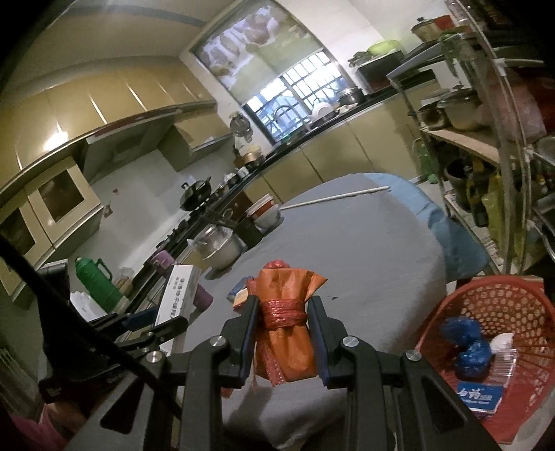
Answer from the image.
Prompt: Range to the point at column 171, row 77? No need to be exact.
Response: around 1.4m

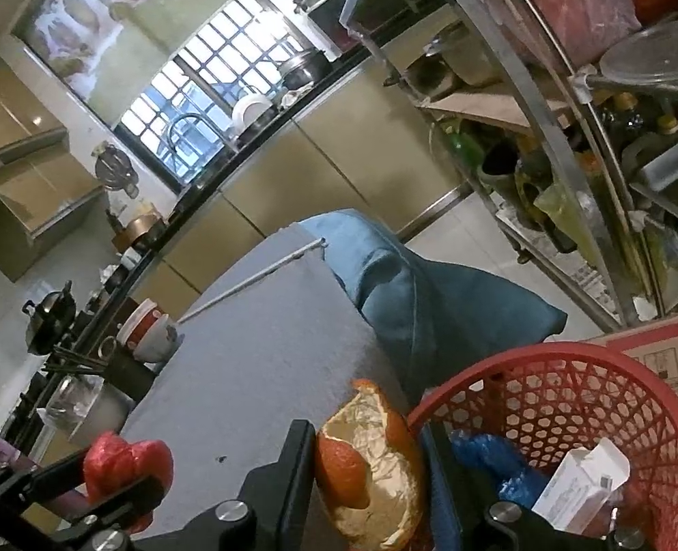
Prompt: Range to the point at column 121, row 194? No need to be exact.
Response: around 2.2m

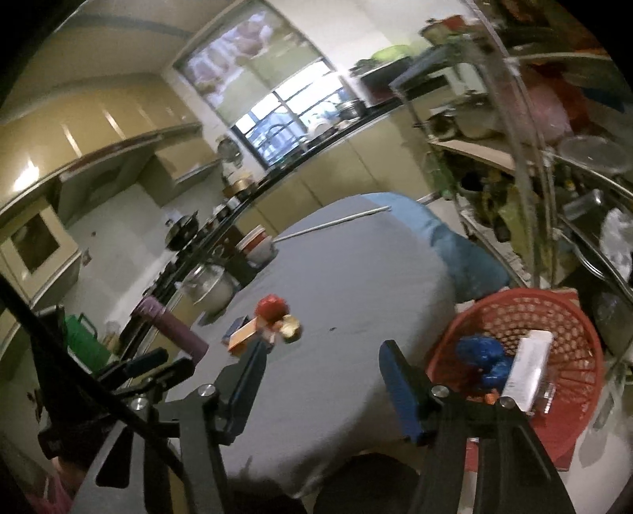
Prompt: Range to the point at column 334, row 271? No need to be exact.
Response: around 0.5m

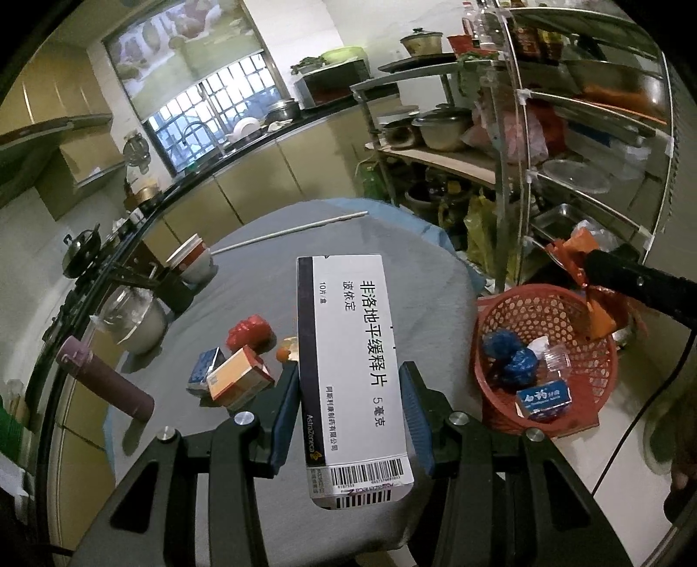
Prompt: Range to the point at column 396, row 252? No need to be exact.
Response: around 0.4m

